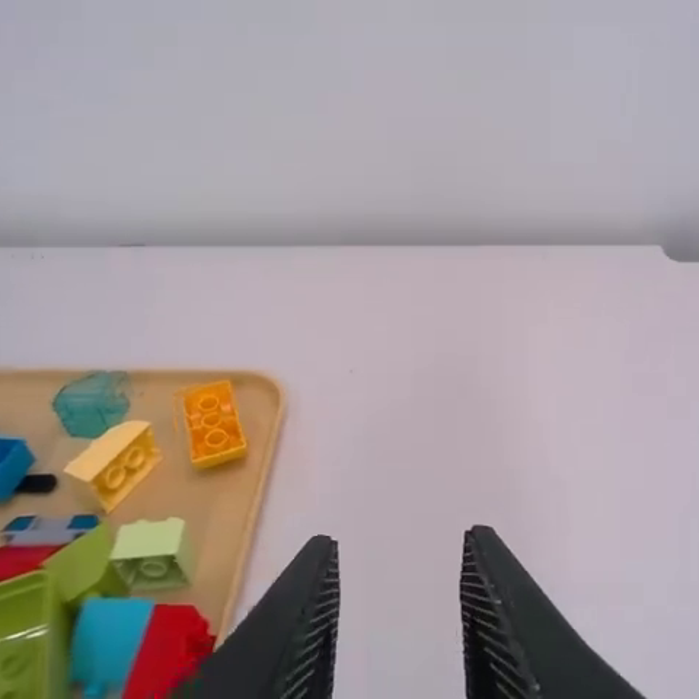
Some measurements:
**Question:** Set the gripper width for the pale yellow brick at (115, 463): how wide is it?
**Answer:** around 3.6 cm

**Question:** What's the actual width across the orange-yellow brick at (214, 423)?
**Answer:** around 3.2 cm

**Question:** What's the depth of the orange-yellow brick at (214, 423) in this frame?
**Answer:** around 35.0 cm

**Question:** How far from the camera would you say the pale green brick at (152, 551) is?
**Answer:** around 27.1 cm

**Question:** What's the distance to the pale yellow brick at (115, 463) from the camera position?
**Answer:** around 32.4 cm

